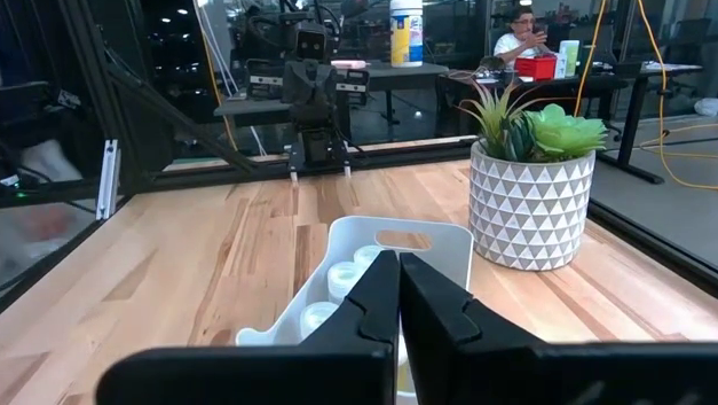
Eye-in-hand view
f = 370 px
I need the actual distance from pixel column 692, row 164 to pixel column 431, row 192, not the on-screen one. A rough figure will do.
about 345 cm
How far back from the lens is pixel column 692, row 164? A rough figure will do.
about 292 cm
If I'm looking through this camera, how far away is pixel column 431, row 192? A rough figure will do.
about 64 cm
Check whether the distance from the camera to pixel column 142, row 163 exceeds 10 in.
yes
